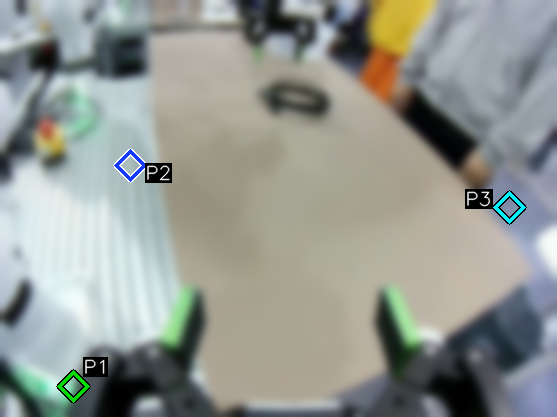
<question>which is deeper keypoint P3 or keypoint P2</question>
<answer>keypoint P3</answer>
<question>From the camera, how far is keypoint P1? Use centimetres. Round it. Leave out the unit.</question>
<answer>34</answer>
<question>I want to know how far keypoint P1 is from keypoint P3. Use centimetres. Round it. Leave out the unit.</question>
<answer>295</answer>
